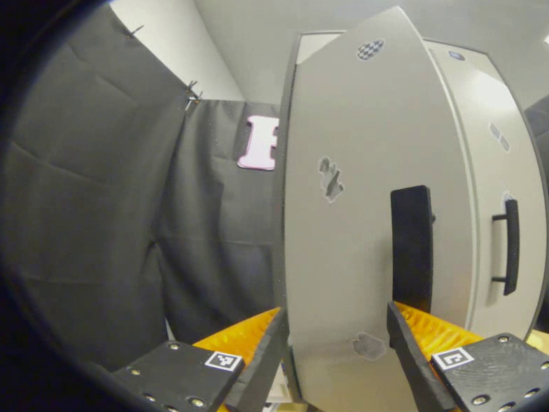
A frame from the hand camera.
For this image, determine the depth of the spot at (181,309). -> Around 832 mm.
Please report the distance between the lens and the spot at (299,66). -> Around 406 mm.
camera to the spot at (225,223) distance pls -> Around 942 mm.
